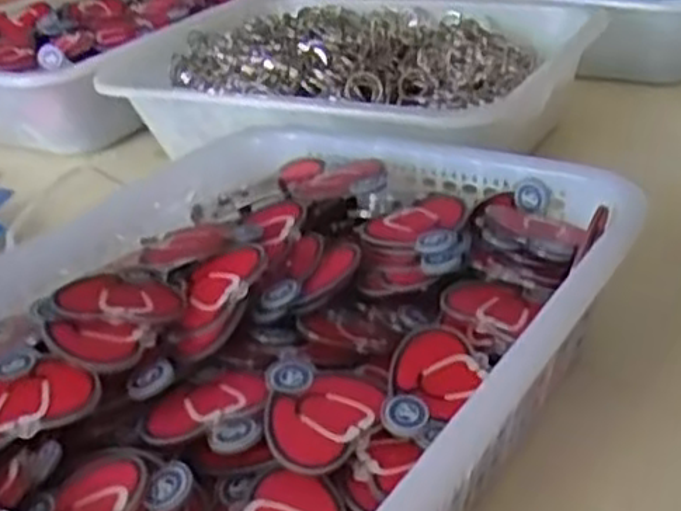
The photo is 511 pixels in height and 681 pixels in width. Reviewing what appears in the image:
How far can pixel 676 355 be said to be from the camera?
0.604 meters

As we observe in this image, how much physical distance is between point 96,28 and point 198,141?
180 mm

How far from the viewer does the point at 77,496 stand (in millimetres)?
338

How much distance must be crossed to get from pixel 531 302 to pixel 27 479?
0.214 metres

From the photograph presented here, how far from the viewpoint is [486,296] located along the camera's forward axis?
402 mm

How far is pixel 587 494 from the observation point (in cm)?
42.4

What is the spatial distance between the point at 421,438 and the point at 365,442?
0.021 m

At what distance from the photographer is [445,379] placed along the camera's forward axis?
365 millimetres

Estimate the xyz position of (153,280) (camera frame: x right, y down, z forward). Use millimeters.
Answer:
(-83, 11, 431)

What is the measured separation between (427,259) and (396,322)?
32mm

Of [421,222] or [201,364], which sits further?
[421,222]

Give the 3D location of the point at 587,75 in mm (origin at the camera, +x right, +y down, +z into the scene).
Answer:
(210, -154, 765)

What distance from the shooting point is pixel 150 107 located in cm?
67.7

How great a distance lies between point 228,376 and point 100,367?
5.0 cm

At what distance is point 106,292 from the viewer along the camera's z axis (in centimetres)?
41.2

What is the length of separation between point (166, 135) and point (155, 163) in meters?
0.065

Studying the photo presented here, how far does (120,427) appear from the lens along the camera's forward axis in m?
0.379

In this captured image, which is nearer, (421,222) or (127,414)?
(127,414)

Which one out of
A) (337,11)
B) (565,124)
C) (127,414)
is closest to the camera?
(127,414)

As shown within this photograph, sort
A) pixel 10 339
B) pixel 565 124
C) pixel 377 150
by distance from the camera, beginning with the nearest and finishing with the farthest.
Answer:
pixel 10 339 < pixel 377 150 < pixel 565 124

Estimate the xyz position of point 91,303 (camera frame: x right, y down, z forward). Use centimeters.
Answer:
(-10.2, 2.1, 40.0)

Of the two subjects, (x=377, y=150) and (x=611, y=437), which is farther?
(x=377, y=150)

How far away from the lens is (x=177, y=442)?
0.361 m
